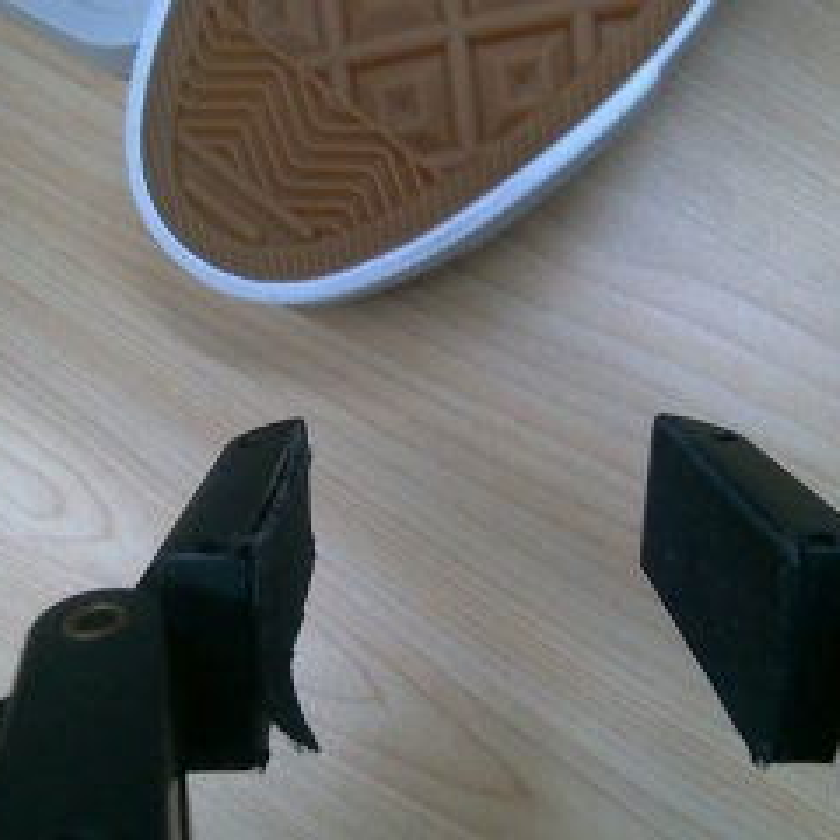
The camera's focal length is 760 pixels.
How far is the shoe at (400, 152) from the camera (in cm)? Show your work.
Real size ~ 9.7 cm
Edges: (127, 152), (593, 152)
Size in the image = 593 - 127 = 466 px
Depth = focal length * real size / size in the image = 760 * 9.7 / 466 = 15.8 cm
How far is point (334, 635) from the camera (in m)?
0.180
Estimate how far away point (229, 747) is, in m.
0.075
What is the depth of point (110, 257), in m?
0.194
